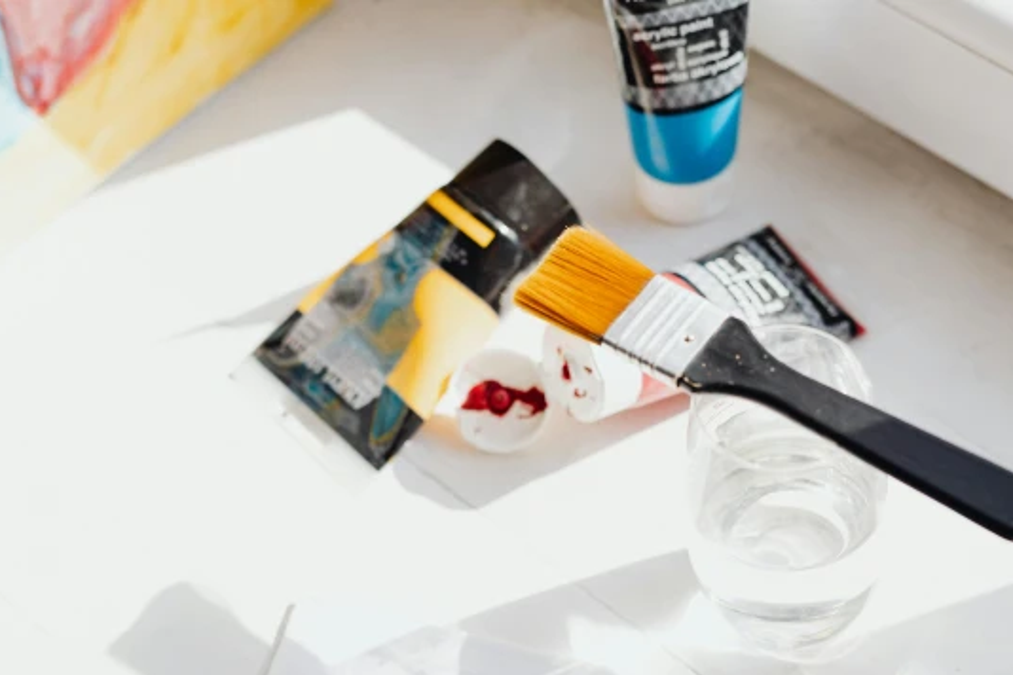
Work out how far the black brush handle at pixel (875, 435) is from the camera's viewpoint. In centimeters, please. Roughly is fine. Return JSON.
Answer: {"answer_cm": 69}
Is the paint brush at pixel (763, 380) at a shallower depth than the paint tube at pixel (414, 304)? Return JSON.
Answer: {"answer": true}
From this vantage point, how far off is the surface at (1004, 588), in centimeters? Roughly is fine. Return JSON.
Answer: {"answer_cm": 79}
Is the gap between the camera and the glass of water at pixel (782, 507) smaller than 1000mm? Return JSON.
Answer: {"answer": true}
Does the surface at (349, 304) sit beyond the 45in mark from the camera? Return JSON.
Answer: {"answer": false}
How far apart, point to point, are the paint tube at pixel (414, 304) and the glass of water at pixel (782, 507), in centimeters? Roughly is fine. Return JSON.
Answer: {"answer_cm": 15}
